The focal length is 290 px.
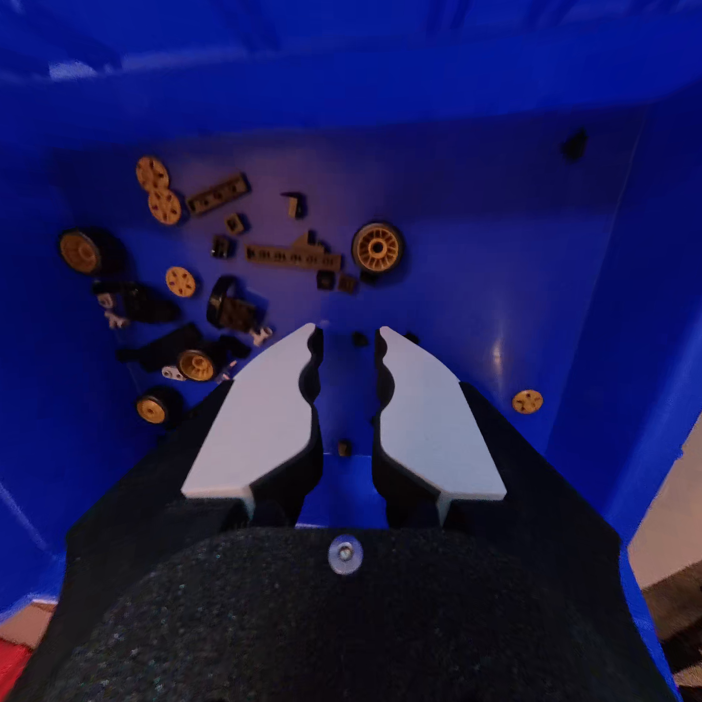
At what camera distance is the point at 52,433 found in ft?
0.494

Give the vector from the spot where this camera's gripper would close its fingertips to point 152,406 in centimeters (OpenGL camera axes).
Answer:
(-12.1, -4.4, -3.8)

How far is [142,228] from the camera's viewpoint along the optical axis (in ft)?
0.496

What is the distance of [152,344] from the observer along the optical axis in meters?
0.175

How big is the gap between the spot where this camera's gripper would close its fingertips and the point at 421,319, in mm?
40

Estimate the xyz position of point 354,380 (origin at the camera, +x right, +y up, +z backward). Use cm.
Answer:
(0.2, -1.8, -17.5)

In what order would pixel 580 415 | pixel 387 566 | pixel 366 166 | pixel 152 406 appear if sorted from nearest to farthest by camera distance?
pixel 387 566, pixel 366 166, pixel 580 415, pixel 152 406

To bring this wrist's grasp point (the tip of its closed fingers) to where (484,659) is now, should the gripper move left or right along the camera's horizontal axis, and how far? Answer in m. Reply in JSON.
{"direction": "right", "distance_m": 0.019}

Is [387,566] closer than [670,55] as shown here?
Yes

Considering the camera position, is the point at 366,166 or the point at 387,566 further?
the point at 366,166

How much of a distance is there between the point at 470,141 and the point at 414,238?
43mm

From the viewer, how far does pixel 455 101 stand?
0.349ft

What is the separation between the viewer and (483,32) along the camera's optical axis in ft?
0.242

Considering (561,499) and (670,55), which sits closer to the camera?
(561,499)

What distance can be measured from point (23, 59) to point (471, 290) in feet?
0.555

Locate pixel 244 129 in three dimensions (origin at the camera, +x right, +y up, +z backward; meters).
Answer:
(-0.046, 0.095, -0.127)

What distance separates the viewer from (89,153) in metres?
0.139

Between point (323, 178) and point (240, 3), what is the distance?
0.228ft

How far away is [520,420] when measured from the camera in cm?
17.3

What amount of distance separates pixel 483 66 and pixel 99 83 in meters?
0.117

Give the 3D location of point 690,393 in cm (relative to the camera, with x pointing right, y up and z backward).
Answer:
(12.2, -1.5, -10.6)

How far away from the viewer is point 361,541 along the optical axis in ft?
0.166

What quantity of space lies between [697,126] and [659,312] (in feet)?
0.199

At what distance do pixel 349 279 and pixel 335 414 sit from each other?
0.087 m

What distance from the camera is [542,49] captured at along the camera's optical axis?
81 millimetres

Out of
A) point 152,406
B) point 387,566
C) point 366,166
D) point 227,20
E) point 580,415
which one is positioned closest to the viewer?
point 387,566

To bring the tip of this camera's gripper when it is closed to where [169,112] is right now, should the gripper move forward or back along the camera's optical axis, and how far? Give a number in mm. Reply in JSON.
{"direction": "back", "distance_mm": 34}
